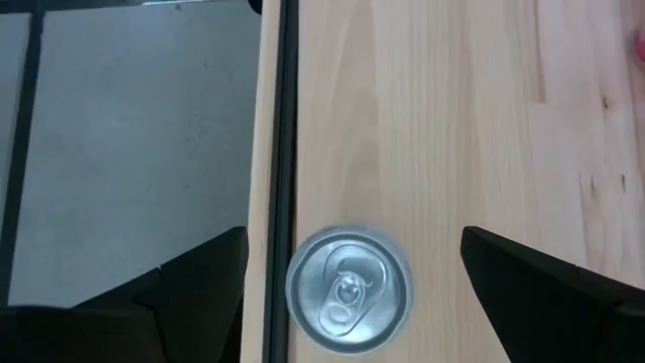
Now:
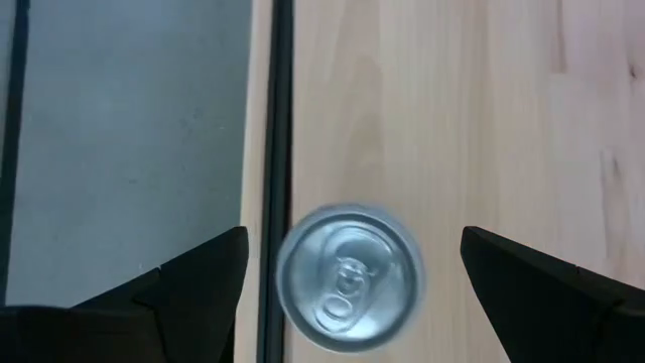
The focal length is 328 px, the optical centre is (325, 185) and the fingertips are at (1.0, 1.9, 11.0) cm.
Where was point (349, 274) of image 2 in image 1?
[349, 286]
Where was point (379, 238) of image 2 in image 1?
[374, 255]
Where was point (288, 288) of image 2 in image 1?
[297, 299]
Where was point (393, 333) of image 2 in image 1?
[387, 336]
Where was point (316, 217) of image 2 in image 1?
[320, 236]
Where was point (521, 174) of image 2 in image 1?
[506, 196]
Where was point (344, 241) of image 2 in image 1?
[344, 257]
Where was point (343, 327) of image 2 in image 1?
[343, 331]
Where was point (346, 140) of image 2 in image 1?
[346, 166]
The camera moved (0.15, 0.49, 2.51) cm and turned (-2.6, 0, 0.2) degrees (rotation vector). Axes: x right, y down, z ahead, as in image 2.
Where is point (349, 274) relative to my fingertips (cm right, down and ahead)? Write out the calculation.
Match in image 1: (349, 286)
Lens distortion: small
With the camera's turn undone = (349, 286) rotated by (2.6, 0, -0.2) degrees = (349, 270)
Disparity in y = 270 - 274 = -4 px, too small to triangulate
Depth ~ 12.5 cm
Right of the camera = (x - centre x) * depth / focal length = (349 - 325) * 12.5 / 328 = 0.9 cm
Down from the camera = (y - centre y) * depth / focal length = (274 - 185) * 12.5 / 328 = 3.4 cm
Offset = (right, down, depth) - fingertips = (0.9, 3.4, 12.5) - (1.0, 1.9, 11.0) = (-0.1, 1.5, 1.5) cm
Is that point where the fingertips would close? no
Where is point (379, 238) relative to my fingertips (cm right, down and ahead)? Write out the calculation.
Match in image 1: (374, 255)
Lens distortion: small
With the camera's turn undone = (374, 255) rotated by (2.6, 0, -0.2) degrees = (374, 239)
Disparity in x = 374 - 379 = -5 px, too small to triangulate
Depth ~ 12.7 cm
Right of the camera = (x - centre x) * depth / focal length = (379 - 325) * 12.7 / 328 = 2.1 cm
Down from the camera = (y - centre y) * depth / focal length = (238 - 185) * 12.7 / 328 = 2.1 cm
Offset = (right, down, depth) - fingertips = (2.1, 2.1, 12.7) - (1.0, 1.9, 11.0) = (1.1, 0.2, 1.7) cm
Is that point where the fingertips would close? no
